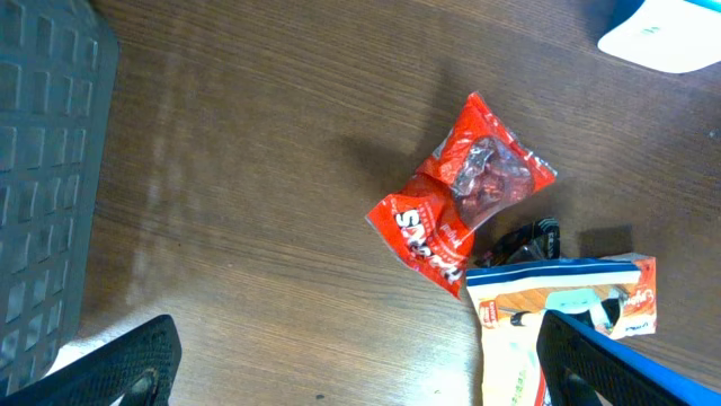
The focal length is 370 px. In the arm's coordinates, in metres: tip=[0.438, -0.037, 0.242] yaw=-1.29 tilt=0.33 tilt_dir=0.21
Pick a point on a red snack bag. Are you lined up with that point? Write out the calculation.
Red snack bag: pixel (481, 173)
Where the gripper would land: (354, 206)
Gap right in the image ~ 0.107 m
Gap up in the image ~ 0.034 m
Image right, in the arm's axes = (cos(yaw), sin(yaw)) = (cos(-1.29), sin(-1.29)) = (0.277, -0.961)
Image up, in the arm's axes = (-sin(yaw), cos(yaw)) = (0.961, 0.277)
Move = gap right * image right + gap up * image up = 0.107 * (0.277, -0.961) + 0.034 * (0.961, 0.277) = (0.062, -0.093) m
Target = tip + move = (0.438, -0.037) + (0.062, -0.093) = (0.500, -0.130) m
Length of the move = sqrt(0.062**2 + (-0.093)**2) = 0.112 m
Lined up (within 0.02 m)? 0.112 >= 0.02, so no
